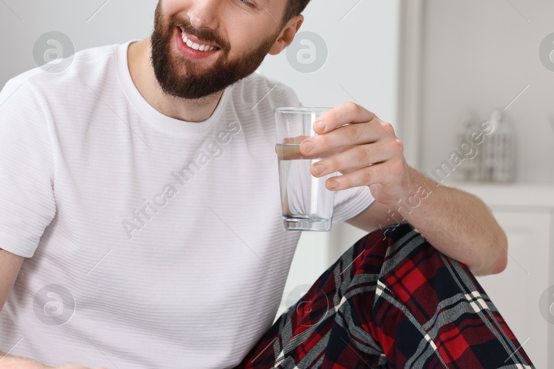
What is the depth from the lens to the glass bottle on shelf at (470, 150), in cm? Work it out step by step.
Edges: (470, 111), (465, 181)
Physical span across the view ≈ 22.9 cm
Span in the image = √((470 - 465)² + (181 - 111)²) = 70 px
Focal length ≈ 860 px
Distance = focal length × physical span / span in the image = 860 × 22.9 / 70 = 281.3 cm
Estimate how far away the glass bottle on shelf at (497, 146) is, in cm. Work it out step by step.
Edges: (500, 110), (498, 182)
Physical span across the view ≈ 22.9 cm
Span in the image = √((500 - 498)² + (182 - 110)²) = 72 px
Distance = focal length × physical span / span in the image = 860 × 22.9 / 72 = 273.5 cm
